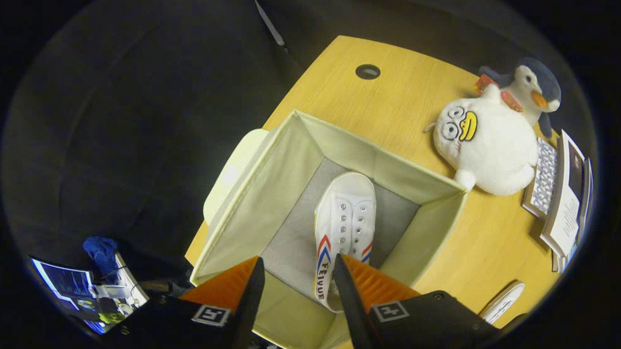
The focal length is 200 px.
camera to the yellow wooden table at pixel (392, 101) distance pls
Looks like 0.369 metres.
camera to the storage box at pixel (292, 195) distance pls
Looks like 0.309 metres.
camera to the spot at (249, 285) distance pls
Looks like 0.100 metres.
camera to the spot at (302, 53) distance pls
Looks like 0.720 metres.
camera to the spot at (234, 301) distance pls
Looks like 0.079 metres.
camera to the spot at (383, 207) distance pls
Looks like 0.307 metres.
